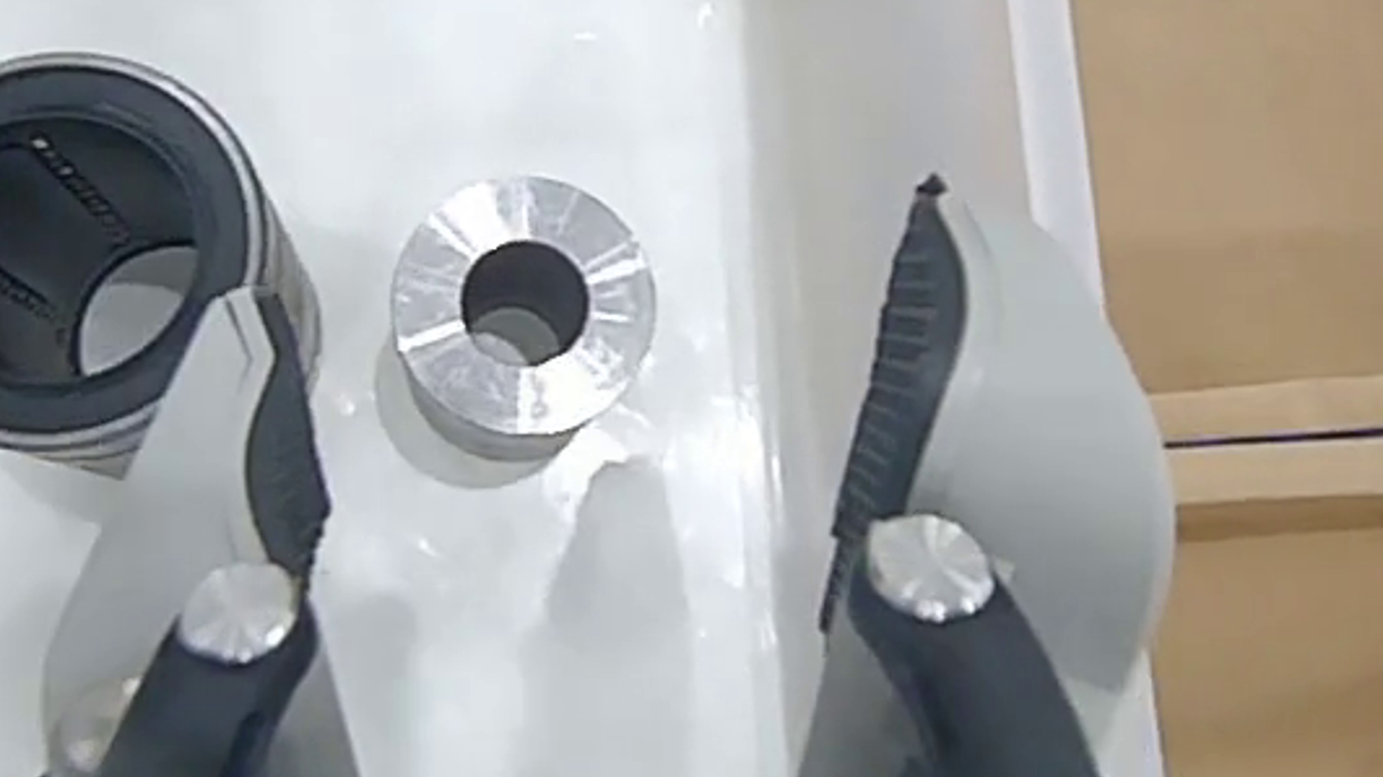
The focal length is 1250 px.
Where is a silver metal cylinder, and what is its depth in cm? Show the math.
Pixel: (529, 302)
Opposite edges: (413, 391), (628, 227)
Span in the image = sqrt((628 - 413)^2 + (391 - 227)^2) = 270 px
True span: about 3.9 cm
Distance from the camera = focal length * true span / span in the image = 1250 * 3.9 / 270 = 18.1 cm
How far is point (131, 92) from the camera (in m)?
0.161
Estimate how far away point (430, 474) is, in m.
0.224
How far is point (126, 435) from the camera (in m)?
0.153
